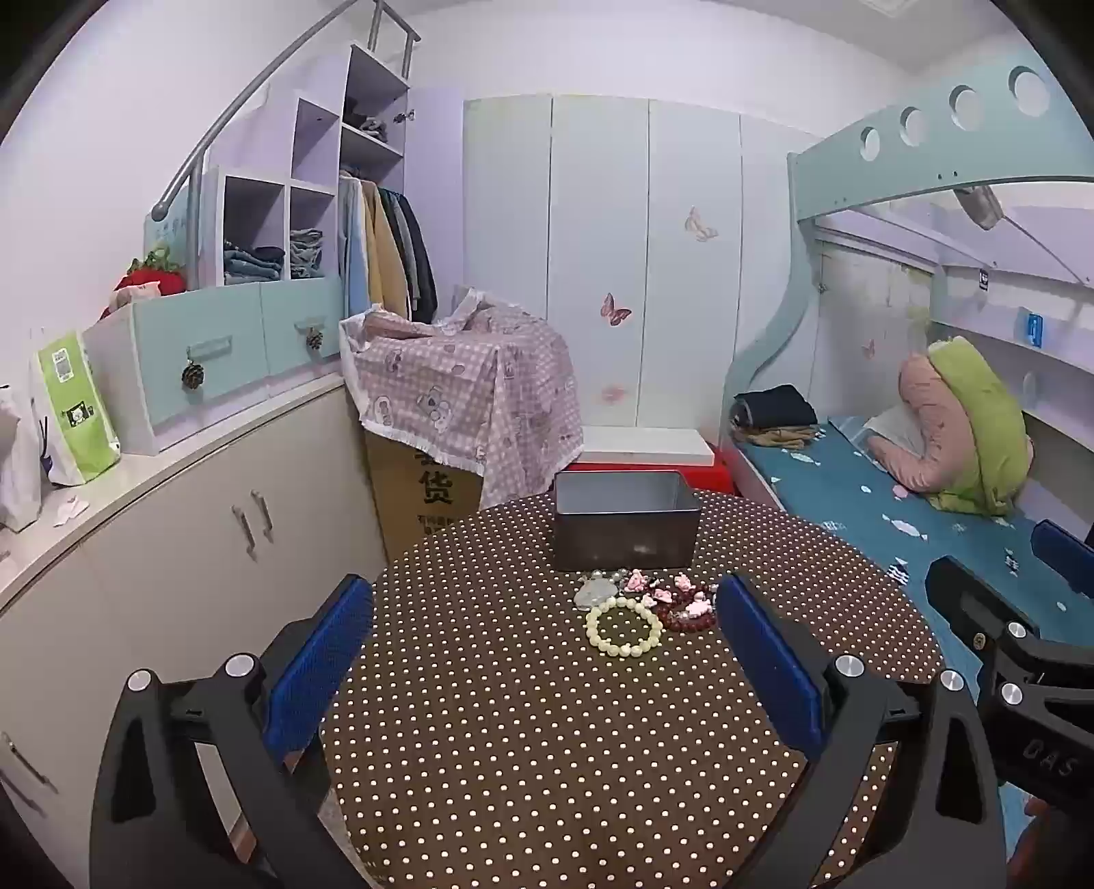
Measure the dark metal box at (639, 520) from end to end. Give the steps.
Physical span ≈ 14.4 cm
Edges: (552, 521), (698, 520)
Span in pixels = √((698 - 552)² + (521 - 520)²) = 146 px
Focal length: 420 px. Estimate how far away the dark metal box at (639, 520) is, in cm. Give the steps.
Distance = focal length × physical span / span in pixels = 420 × 14.4 / 146 = 41.4 cm
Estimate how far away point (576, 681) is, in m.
0.289
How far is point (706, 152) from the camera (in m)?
1.335
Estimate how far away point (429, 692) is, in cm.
27.5
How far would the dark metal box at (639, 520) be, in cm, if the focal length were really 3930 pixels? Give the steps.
Distance = focal length × physical span / span in pixels = 3930 × 14.4 / 146 = 387.6 cm
